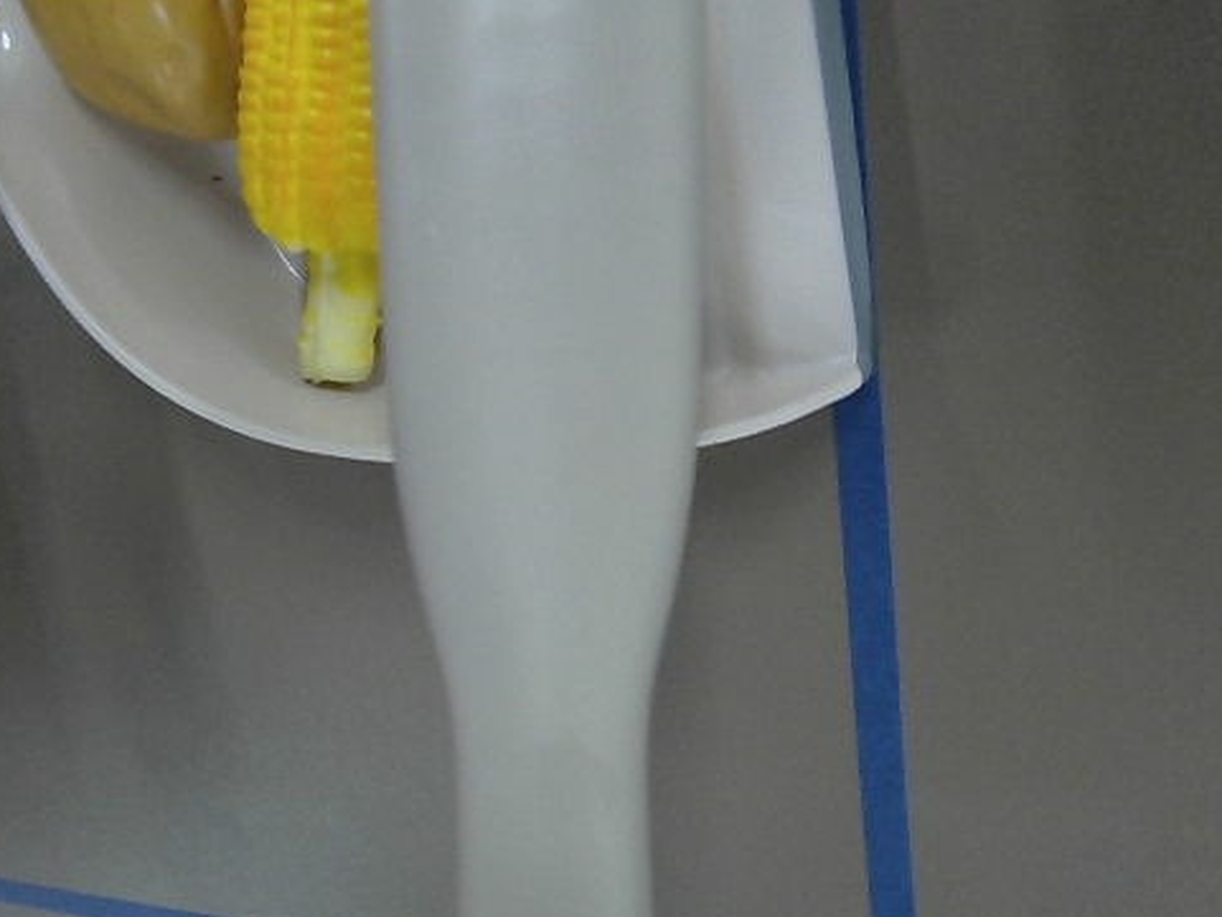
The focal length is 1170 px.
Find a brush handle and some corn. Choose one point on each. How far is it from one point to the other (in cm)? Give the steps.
Brush handle: at (534, 57), depth ≈ 10.1 cm
Corn: at (303, 90), depth ≈ 22.8 cm
Gap across the image ≈ 5.8 cm
Depth gap = 22.8 - 10.1 = 12.7 cm
Total distance = √(gap across the image² + depth gap²) = √(5.8² + 12.7²) = 14.0 cm
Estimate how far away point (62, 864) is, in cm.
42.1
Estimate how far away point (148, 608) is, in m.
0.364
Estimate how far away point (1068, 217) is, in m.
0.218
